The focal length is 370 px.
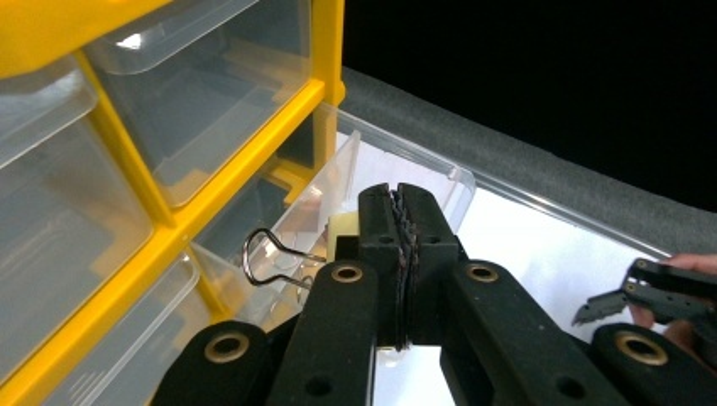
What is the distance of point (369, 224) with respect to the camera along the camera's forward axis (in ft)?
0.30

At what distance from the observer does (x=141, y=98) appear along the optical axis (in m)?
0.12

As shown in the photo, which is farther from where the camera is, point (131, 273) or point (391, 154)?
point (391, 154)

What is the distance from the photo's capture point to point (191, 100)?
0.14 m

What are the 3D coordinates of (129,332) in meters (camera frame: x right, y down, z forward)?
(-0.091, 0.051, 0.145)

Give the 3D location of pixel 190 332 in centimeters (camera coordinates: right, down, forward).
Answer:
(-9.5, 7.3, 20.6)

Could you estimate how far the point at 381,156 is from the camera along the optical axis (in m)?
0.24

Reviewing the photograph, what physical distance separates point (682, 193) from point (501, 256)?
1165 mm

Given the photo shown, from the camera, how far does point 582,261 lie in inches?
16.34

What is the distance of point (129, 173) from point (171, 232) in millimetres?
36

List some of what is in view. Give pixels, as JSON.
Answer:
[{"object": "clip", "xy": [271, 259]}]

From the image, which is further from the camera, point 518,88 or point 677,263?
point 518,88

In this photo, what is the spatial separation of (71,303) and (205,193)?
62mm

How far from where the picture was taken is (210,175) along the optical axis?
6.44 inches

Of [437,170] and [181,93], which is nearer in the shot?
[181,93]

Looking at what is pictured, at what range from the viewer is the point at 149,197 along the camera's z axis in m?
0.13

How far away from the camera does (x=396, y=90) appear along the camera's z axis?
1.40m

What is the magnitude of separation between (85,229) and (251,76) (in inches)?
3.59
